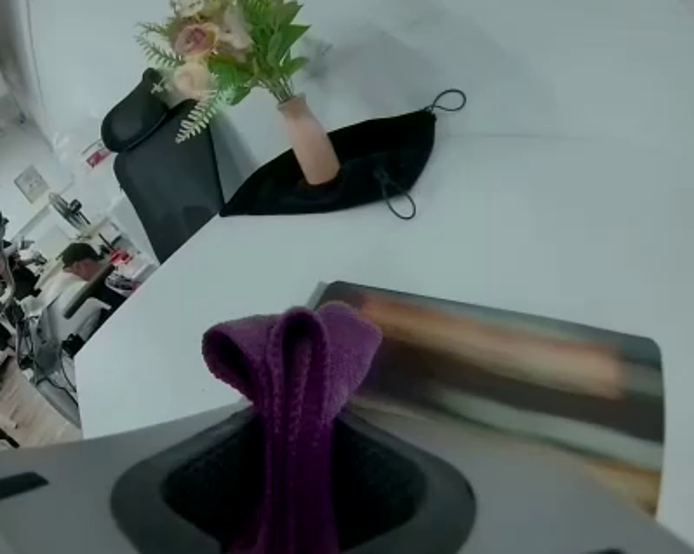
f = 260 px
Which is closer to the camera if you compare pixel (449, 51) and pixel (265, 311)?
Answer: pixel (265, 311)
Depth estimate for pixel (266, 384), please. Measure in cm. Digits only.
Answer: 8.4
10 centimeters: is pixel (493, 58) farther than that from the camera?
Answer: yep
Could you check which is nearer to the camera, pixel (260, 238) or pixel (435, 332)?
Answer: pixel (435, 332)
